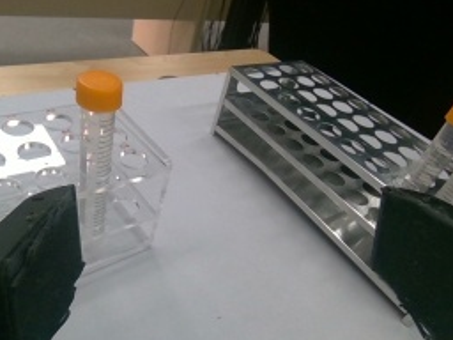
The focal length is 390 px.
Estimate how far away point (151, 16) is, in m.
1.63
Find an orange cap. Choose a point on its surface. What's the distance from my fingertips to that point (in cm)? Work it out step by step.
Where the fingertips would meet: pixel (221, 209), depth: about 11.2 cm
Orange cap: pixel (98, 84), depth: about 17.1 cm
Forward = object depth - fingertip depth = 17.1 - 11.2 = 5.9 cm
Right of the fingertips: about -4.9 cm
Down from the fingertips: about -5.5 cm
Total distance = sqrt(forward^2 + right^2 + down^2) = sqrt(5.9^2 + (-4.9)^2 + (-5.5)^2) = 9.4 cm
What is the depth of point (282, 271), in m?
0.28
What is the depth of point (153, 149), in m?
0.23
